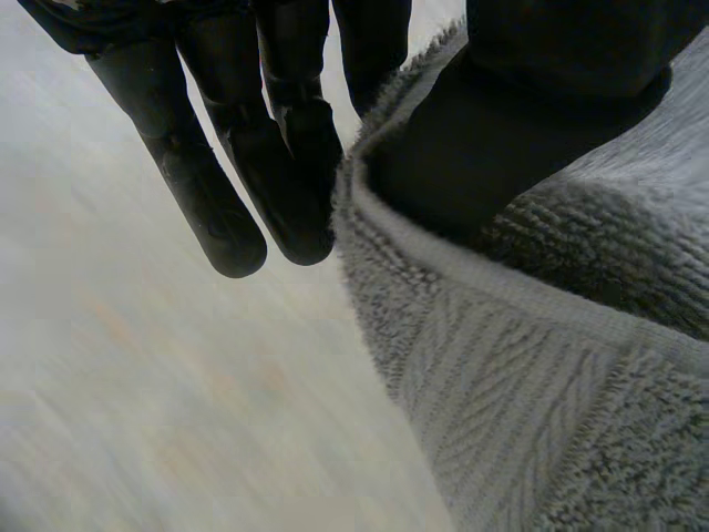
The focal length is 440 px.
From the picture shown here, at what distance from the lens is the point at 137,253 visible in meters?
0.561

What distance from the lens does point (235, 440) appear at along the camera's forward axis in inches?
20.17

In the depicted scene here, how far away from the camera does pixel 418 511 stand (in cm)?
49.9

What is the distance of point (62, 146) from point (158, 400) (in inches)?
14.50

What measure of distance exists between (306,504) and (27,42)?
730 millimetres

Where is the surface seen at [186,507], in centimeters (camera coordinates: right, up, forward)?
(-19.3, -27.2, 49.4)

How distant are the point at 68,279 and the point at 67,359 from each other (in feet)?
0.329

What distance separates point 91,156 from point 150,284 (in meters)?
0.199

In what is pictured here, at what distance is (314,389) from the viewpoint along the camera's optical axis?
52.9cm

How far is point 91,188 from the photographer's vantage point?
0.575 m

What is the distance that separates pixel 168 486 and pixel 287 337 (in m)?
0.216

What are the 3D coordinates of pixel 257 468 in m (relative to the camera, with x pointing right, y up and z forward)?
(-0.114, -0.232, 0.506)

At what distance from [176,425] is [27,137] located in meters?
0.434

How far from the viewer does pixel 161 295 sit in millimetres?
550

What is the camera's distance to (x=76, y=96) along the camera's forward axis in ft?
1.973

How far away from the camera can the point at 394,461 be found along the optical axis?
511 millimetres

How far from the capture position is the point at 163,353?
0.534 meters

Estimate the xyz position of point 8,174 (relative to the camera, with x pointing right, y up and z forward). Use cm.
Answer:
(-46.0, 12.6, 57.0)
